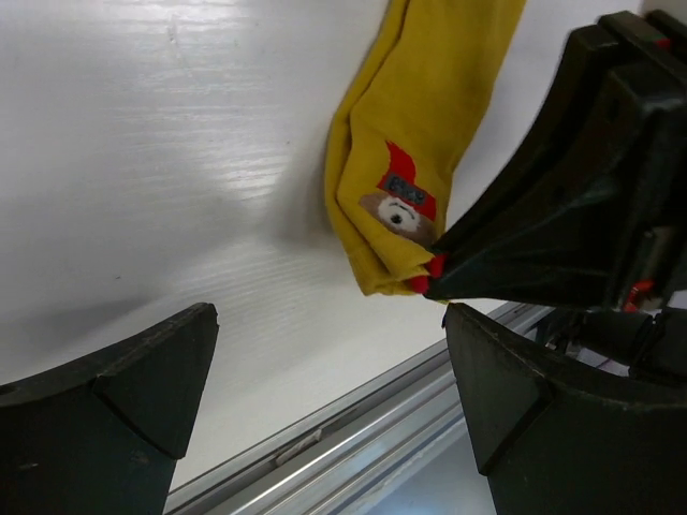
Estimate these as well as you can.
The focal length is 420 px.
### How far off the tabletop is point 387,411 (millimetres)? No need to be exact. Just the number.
0

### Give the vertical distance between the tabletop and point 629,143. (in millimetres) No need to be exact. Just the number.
106

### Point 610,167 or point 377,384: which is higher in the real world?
point 610,167

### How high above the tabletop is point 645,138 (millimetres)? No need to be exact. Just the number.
109

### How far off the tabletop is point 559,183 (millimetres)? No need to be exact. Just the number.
86

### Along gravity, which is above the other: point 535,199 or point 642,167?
point 642,167

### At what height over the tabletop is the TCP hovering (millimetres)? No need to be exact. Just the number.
49

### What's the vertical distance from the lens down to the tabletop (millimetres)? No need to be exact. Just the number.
152

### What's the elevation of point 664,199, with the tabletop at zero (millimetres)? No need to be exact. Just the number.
114

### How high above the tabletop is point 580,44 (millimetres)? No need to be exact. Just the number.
79

